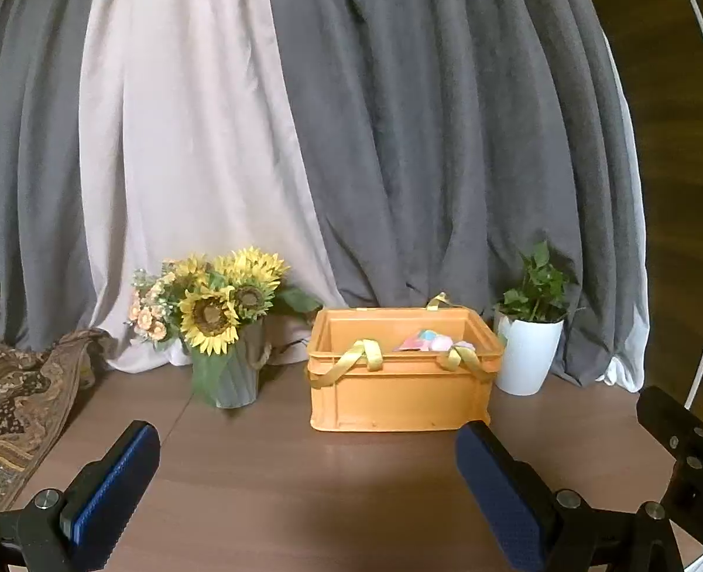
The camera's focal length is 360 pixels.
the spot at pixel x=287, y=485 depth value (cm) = 41
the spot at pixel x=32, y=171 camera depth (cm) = 52
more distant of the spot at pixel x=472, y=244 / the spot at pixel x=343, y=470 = spot at pixel x=472, y=244
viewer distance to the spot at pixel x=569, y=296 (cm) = 65
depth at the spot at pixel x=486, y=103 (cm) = 63
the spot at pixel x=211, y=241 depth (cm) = 64
